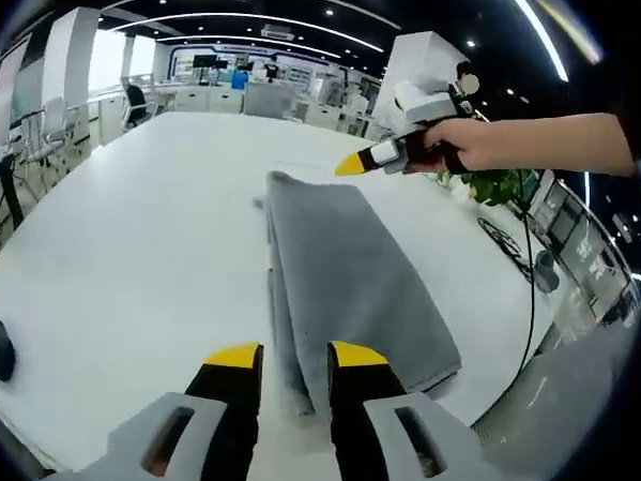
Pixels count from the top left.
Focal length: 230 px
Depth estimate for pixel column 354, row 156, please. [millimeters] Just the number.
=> 285
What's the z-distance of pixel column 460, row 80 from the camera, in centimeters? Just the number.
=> 115.5
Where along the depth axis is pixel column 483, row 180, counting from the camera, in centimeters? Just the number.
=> 61.3
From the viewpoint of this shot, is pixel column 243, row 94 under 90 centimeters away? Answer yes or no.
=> no
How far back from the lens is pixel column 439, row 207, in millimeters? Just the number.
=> 602
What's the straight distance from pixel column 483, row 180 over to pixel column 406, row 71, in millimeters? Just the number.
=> 3262
